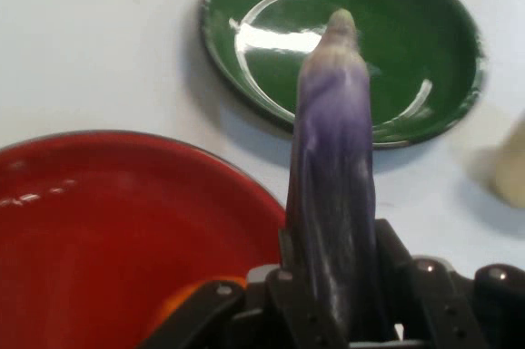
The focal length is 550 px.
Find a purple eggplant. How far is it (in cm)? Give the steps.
Location: (331, 191)
Edge pixels: (290, 181), (371, 173)
Span in the image = √((371 − 290)² + (181 − 173)²) = 81 px
Physical span ≈ 2.5 cm
Depth = focal length × physical span ÷ span in the image = 550 × 2.5 ÷ 81 = 17.0 cm
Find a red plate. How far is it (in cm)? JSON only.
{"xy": [74, 231], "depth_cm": 32.7}
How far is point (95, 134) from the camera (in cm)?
33.2
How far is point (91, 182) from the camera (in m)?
0.34
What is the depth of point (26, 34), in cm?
41.1
